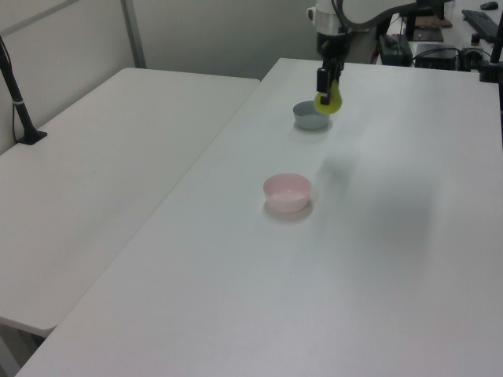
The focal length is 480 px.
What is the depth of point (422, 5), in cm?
87.7
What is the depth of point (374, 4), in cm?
89.8
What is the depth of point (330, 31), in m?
1.059
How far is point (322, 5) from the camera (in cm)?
103.9
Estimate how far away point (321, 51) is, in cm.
110.8
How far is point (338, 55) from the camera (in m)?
1.099
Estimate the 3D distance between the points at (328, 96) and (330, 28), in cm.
16.8
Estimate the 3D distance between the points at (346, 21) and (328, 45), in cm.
13.4
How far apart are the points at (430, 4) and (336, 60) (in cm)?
29.6
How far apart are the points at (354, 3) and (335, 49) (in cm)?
18.4
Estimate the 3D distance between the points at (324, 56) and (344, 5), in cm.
19.1
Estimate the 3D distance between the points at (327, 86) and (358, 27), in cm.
19.3
